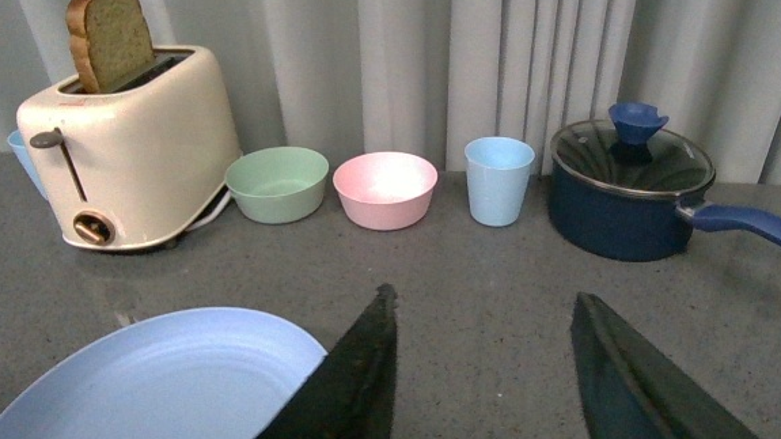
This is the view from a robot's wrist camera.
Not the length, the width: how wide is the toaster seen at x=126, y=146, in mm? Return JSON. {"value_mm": 217}
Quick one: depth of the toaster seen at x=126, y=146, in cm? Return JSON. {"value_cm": 49.8}
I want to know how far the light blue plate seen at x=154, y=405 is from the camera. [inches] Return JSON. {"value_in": 15.2}
